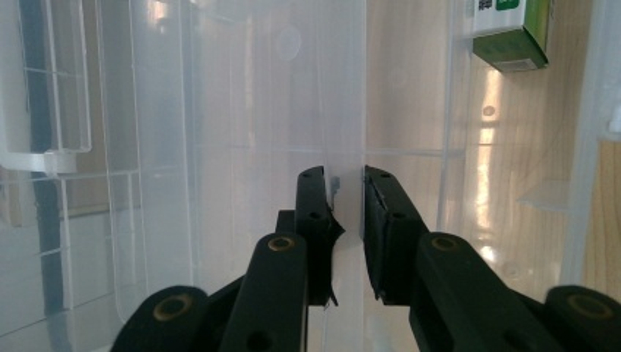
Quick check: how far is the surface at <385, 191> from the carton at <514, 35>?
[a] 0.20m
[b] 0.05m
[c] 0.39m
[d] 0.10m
d
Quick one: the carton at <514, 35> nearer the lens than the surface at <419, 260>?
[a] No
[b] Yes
a
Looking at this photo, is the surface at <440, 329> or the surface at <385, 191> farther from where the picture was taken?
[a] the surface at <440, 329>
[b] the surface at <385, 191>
b
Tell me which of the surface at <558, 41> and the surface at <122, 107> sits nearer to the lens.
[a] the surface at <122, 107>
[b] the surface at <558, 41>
b
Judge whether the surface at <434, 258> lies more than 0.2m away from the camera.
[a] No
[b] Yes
a
